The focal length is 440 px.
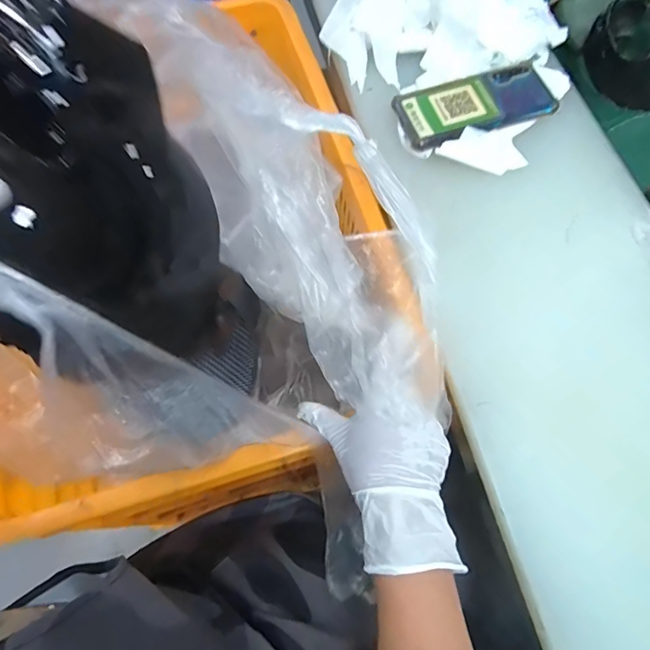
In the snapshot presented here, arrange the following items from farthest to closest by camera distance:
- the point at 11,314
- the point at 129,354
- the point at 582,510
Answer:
the point at 582,510
the point at 129,354
the point at 11,314

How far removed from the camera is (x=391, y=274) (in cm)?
30.5

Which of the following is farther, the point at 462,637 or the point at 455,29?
the point at 455,29

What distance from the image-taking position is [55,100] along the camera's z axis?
0.714 ft

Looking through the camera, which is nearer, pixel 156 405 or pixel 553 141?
pixel 156 405

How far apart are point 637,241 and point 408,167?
0.749 ft

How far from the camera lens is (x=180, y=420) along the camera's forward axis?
298 millimetres

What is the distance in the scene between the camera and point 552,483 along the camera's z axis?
15.33 inches

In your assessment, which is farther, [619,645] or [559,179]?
[559,179]

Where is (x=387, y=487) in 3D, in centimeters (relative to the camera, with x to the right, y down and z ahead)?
(4.0, 10.6, 28.5)

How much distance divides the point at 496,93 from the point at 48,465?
53.3 cm

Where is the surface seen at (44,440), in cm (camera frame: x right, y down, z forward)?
(-20.1, 8.2, 31.4)

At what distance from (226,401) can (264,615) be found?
162mm

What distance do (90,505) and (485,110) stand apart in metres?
0.521

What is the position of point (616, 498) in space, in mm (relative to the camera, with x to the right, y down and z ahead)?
(242, 145, 366)

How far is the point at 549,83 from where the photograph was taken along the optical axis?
47.4 cm

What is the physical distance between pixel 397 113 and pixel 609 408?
13.97 inches

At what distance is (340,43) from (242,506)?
1.764ft

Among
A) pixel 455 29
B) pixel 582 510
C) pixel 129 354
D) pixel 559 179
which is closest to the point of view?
pixel 129 354

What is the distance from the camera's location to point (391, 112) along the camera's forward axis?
18.72 inches

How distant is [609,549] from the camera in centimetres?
35.4

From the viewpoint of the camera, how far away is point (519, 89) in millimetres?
469

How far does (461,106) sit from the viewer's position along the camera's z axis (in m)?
0.460
